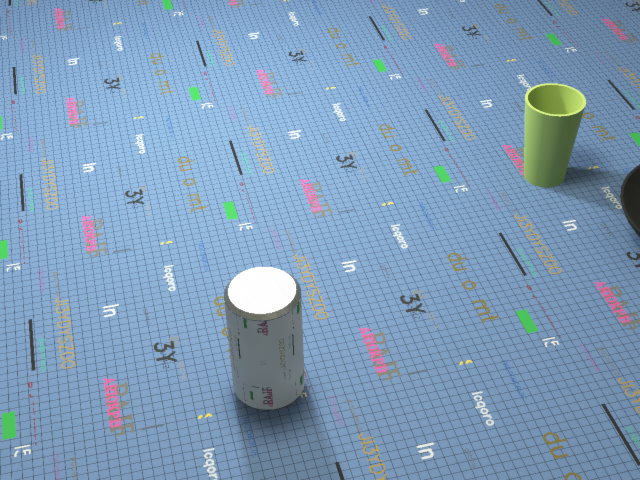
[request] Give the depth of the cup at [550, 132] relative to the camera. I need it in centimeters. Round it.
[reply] 114
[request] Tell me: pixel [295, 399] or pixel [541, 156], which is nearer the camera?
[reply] pixel [295, 399]
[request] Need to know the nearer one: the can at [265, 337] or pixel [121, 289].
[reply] can at [265, 337]
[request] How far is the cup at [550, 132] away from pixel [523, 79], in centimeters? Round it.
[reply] 25
